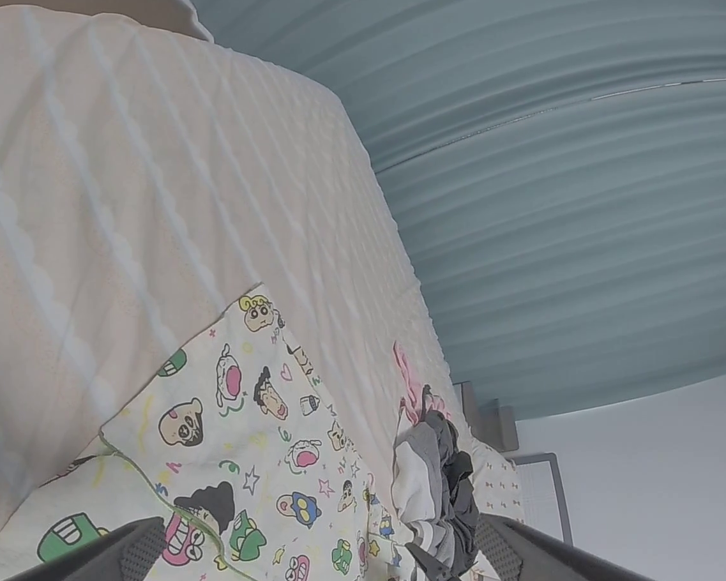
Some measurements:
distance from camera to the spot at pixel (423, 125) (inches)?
53.3 inches
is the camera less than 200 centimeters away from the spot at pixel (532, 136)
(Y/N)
Y
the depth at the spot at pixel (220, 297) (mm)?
316 millimeters
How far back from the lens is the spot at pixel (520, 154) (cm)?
132.6 centimeters
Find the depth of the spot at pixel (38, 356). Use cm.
14.1 centimeters
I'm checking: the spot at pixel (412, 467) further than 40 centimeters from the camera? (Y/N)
Y
